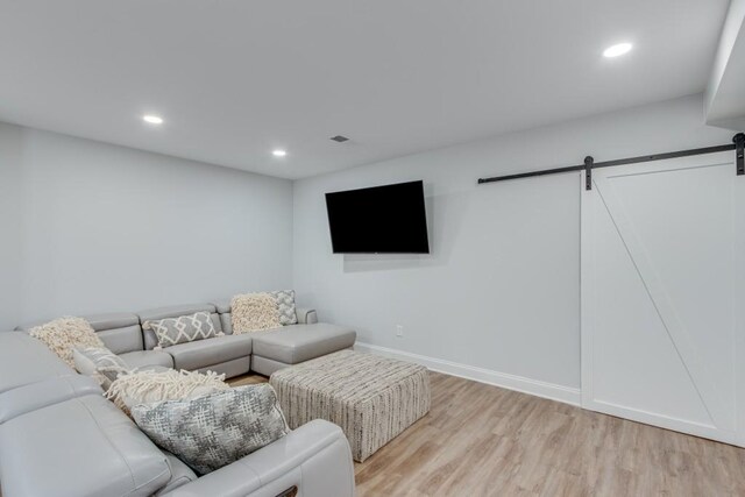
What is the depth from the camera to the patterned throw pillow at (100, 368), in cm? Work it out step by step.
Edge pixels: (74, 348), (117, 377)
True size across the view ≈ 26.5 cm
Apparent size = √((117 − 74)² + (377 − 348)²) = 52 px
Focal length ≈ 360 px
Distance = focal length × true size / apparent size = 360 × 26.5 / 52 = 183.5 cm
